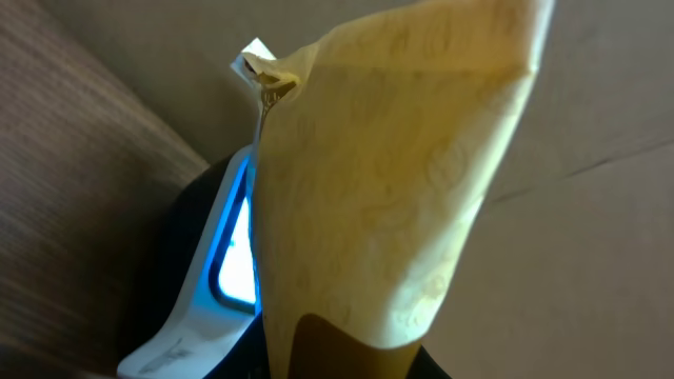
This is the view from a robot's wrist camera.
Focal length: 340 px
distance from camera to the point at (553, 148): 23 cm
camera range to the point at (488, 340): 38 cm
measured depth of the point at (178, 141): 25 cm
